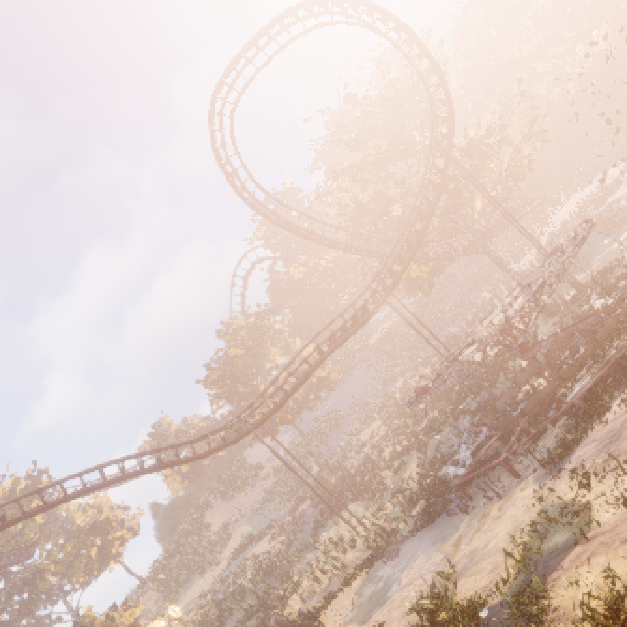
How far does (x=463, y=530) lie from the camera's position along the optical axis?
1829 cm

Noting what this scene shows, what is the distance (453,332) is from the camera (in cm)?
6018

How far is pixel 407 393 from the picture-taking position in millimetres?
51082

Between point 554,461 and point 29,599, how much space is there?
4907cm

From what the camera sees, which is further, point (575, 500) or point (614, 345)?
point (614, 345)

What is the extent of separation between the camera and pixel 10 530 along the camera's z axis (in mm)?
50763

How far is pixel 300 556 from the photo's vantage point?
37845 mm

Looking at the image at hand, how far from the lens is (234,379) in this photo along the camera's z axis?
5235cm

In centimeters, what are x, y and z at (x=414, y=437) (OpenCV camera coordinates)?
(695, 850, 3944)

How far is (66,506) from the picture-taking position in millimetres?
69780

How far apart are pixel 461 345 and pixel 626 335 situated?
121 ft

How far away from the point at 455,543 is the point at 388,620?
3194 millimetres

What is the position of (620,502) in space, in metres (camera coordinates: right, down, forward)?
(6.21, 3.79, 10.92)

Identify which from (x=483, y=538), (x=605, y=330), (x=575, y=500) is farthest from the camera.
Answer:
(x=605, y=330)

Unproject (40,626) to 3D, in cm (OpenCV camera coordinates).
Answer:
(-2410, 2801, 5309)

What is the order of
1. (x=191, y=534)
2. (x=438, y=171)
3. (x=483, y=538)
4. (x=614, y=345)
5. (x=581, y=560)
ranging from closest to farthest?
(x=581, y=560) < (x=483, y=538) < (x=614, y=345) < (x=438, y=171) < (x=191, y=534)

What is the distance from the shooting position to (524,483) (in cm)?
1699

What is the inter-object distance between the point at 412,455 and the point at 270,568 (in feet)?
44.5

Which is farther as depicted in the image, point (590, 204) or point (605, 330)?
point (590, 204)

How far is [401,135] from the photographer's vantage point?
137 ft

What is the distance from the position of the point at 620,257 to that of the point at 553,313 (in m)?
5.14

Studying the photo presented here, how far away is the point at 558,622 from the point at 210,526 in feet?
214

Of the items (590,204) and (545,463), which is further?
(590,204)
